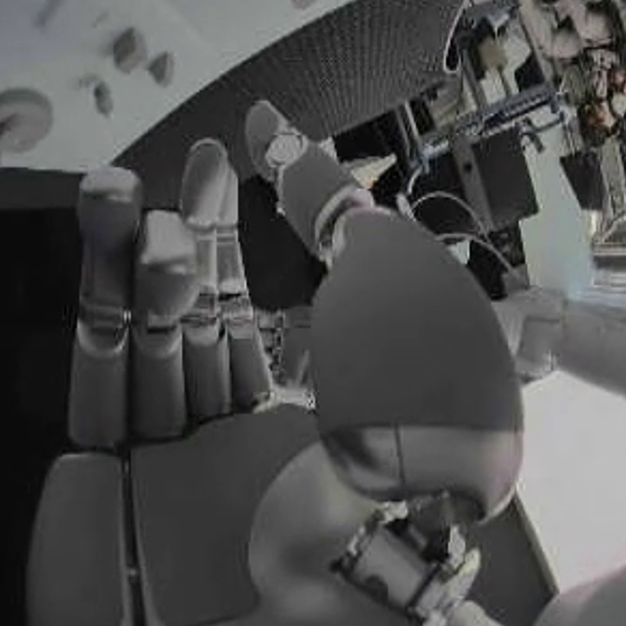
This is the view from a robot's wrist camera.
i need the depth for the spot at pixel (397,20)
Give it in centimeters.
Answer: approx. 24.7cm
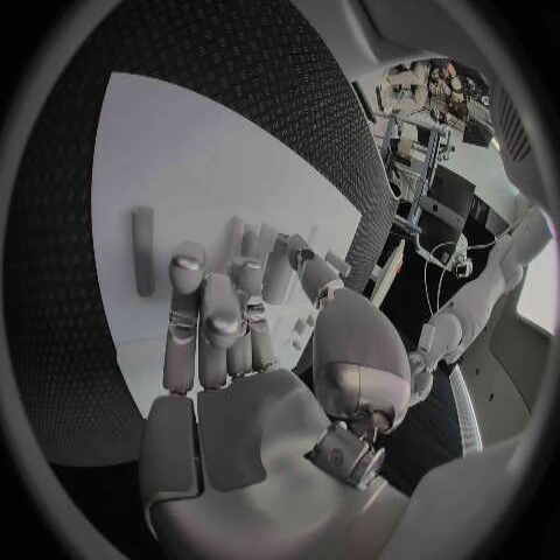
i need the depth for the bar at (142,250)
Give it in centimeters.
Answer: approx. 7.9cm
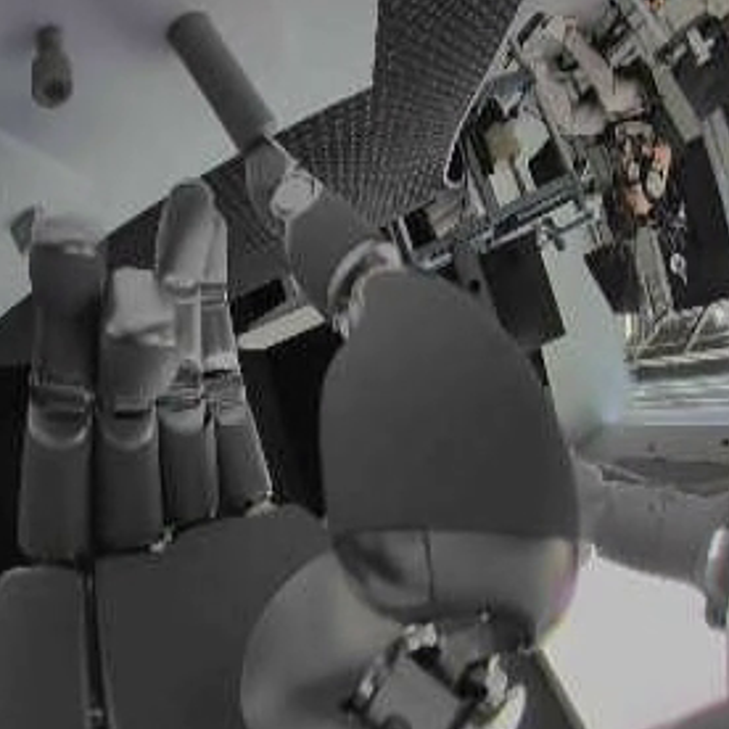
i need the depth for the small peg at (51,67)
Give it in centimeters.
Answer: approx. 5.6cm
